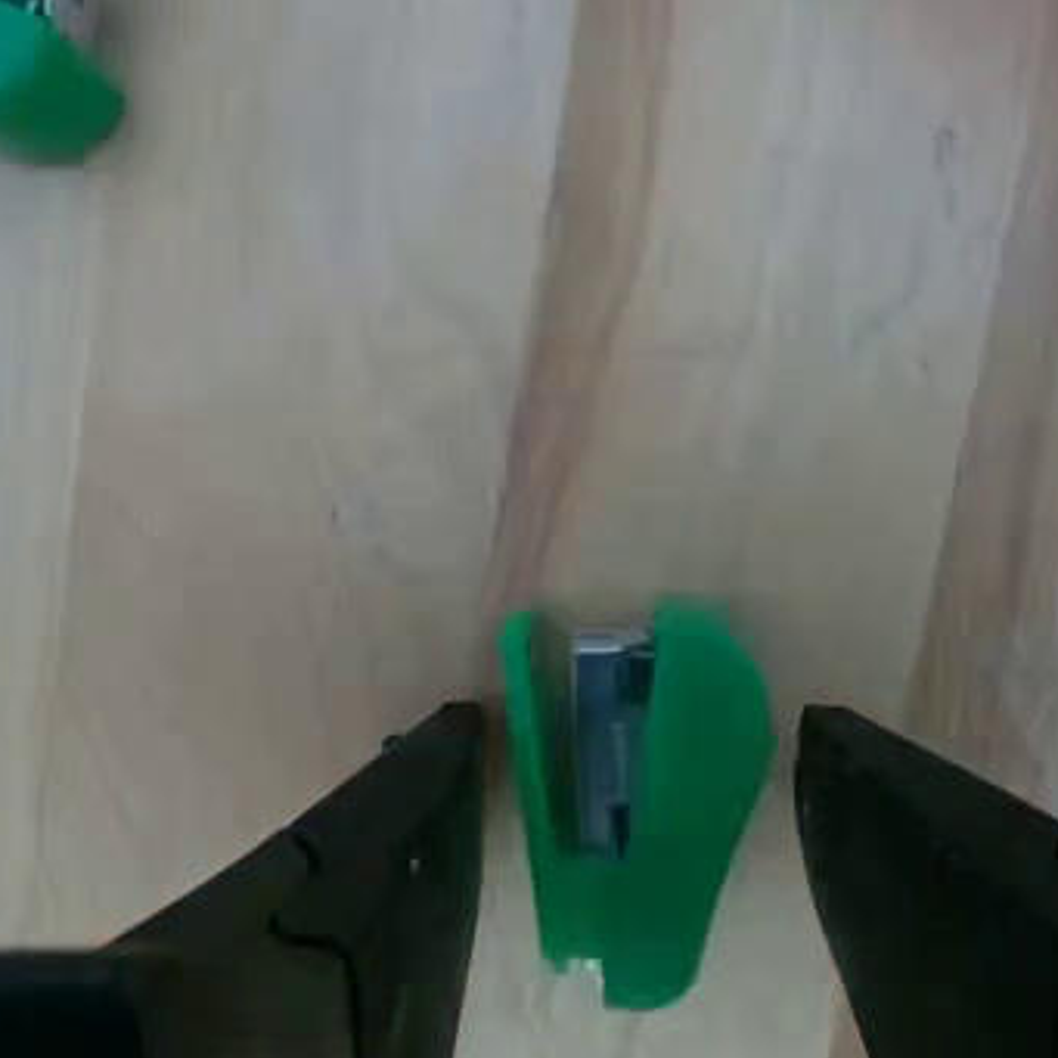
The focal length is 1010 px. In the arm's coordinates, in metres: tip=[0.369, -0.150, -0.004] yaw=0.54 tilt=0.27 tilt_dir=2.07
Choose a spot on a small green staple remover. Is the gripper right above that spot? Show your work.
Small green staple remover: at (625, 805)
Spot straight below the gripper: (631, 736)
Gap right in the image ≈ -0.001 m
Gap up in the image ≈ -0.004 m
Image right, in the arm's axes = (cos(yaw), sin(yaw)) = (cos(0.54), sin(0.54)) = (0.858, 0.514)
Image up, in the arm's axes = (-sin(yaw), cos(yaw)) = (-0.514, 0.858)
Move = gap right × image right + gap up × image up = -0.001 × (0.858, 0.514) + (-0.004) × (-0.514, 0.858) = (0.001, -0.004) m
New position = tip + move = (0.369, -0.150) + (0.001, -0.004) = (0.370, -0.154) m
Distance to move = √(0.001² + (-0.004)²) = 0.004 m
Lined up (within 0.02 m)? 0.004 < 0.02, so yes
